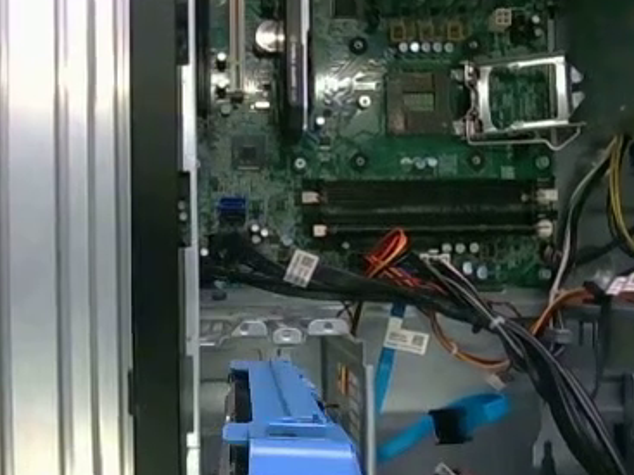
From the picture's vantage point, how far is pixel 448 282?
0.398 meters

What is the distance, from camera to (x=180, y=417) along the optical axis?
0.274 metres

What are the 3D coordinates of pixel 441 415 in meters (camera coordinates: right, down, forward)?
(0.049, 0.071, 0.277)

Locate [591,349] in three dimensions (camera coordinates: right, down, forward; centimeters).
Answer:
(15.5, 6.4, 40.6)

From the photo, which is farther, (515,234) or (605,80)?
(515,234)

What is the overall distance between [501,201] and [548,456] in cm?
15.6

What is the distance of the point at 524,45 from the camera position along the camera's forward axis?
18.25 inches

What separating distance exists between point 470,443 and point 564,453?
7.1 centimetres

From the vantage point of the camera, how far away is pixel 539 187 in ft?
1.475

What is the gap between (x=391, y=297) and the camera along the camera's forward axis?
0.377m

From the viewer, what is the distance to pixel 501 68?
46.1 cm

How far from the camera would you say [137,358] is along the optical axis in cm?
27.0

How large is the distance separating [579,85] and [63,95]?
0.329m

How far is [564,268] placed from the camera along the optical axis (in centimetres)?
45.5

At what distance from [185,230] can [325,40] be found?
0.218 meters

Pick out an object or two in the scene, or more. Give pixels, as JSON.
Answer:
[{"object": "blue cable", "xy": [450, 422]}]

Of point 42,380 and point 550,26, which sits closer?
point 42,380
